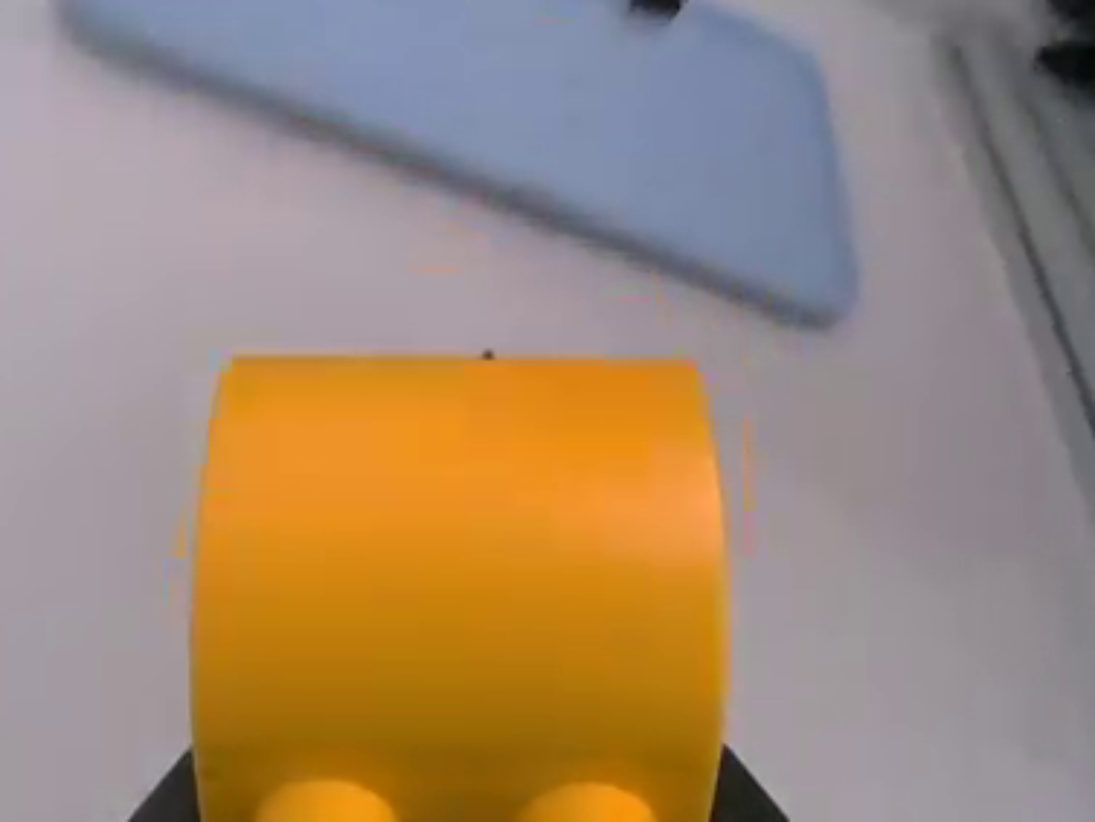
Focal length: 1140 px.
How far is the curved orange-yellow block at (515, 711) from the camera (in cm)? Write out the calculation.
Physical size ≈ 3.3 cm
Edge pixels: (193, 711), (724, 711)
Size in pixels = 724 − 193 = 531 px
Depth = focal length × physical size ÷ size in pixels = 1140 × 3.3 ÷ 531 = 7.1 cm
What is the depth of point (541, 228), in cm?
48.5
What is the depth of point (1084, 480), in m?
0.494
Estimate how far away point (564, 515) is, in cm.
7.1
